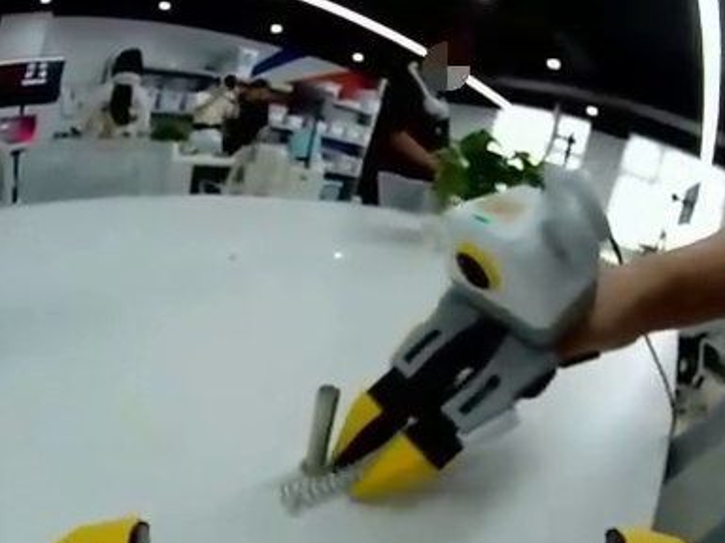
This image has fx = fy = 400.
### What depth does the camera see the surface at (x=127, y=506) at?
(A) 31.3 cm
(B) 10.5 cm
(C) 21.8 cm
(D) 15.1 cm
D

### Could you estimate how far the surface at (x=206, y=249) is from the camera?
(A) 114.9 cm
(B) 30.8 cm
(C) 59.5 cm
C

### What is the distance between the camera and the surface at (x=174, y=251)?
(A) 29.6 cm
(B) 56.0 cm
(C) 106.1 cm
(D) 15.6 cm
B

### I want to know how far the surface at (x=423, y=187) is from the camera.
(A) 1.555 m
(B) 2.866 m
A

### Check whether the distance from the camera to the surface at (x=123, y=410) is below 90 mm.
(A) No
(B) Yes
A

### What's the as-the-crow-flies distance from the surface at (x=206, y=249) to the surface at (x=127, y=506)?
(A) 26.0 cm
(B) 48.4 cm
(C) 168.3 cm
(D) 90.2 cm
B

